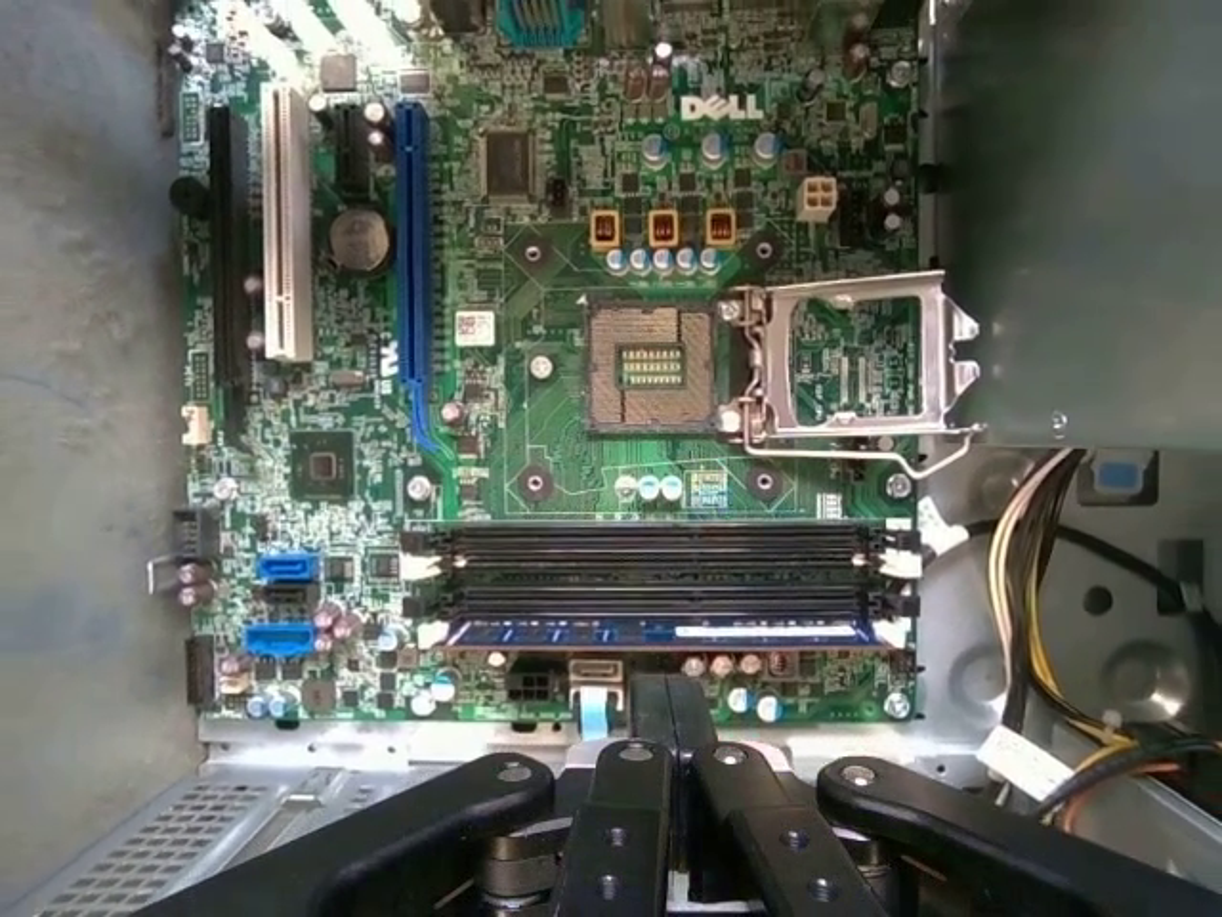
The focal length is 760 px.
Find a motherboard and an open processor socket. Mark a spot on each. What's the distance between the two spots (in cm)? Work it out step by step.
Motherboard: pixel (552, 308), depth ≈ 24.8 cm
Open processor socket: pixel (648, 363), depth ≈ 24.6 cm
Difference across the image ≈ 3.6 cm
Depth difference = 24.8 - 24.6 = 0.2 cm
Straight-line distance = √(difference across the image² + depth difference²) = √(3.6² + 0.2²) = 3.6 cm
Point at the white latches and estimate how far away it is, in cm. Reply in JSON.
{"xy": [898, 566], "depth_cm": 23.0}
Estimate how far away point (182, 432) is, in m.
0.257
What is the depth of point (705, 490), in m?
0.248
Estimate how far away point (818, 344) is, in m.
0.245
